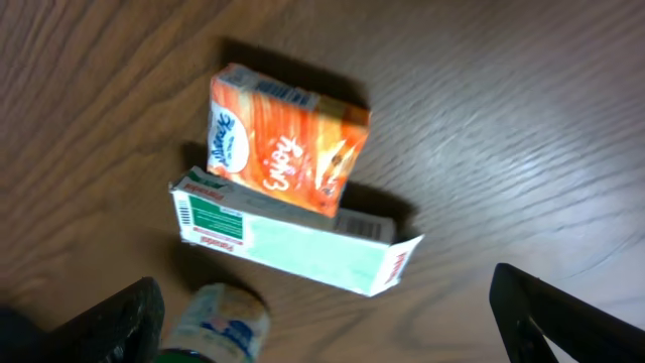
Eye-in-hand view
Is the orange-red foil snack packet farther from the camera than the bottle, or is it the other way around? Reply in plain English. Farther: the bottle
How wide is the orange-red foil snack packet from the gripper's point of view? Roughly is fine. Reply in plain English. It measures about 7 cm.
